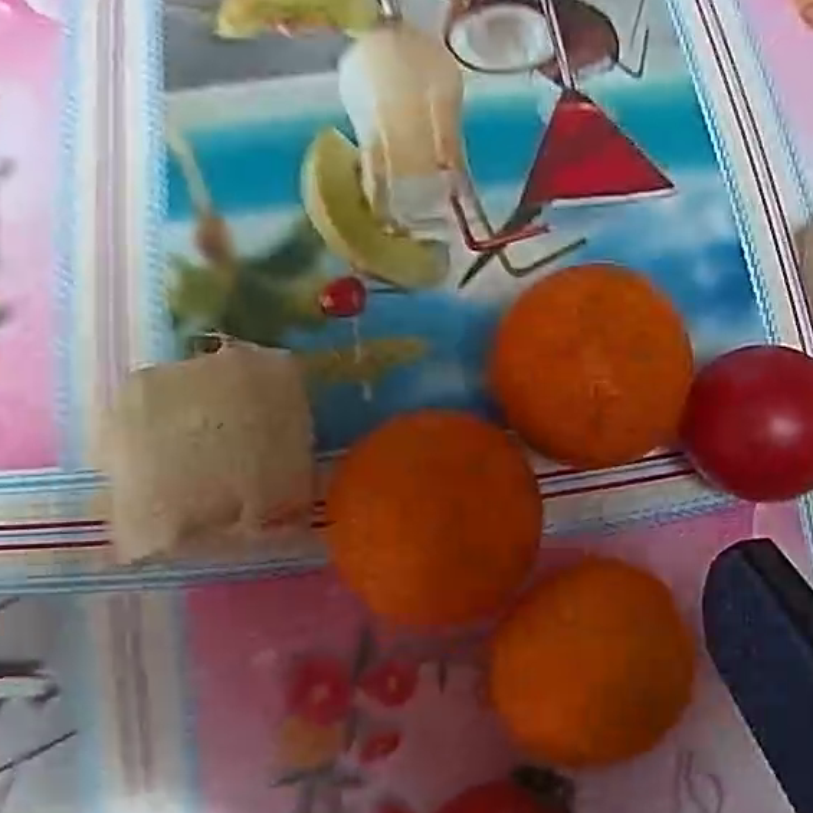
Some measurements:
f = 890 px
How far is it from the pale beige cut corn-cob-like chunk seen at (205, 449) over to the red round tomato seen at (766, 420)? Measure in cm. 10.4 centimetres
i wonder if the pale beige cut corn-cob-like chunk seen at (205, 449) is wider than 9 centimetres no
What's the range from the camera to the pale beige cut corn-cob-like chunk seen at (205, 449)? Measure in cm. 16.0 centimetres
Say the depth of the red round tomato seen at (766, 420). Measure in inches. 5.8 inches
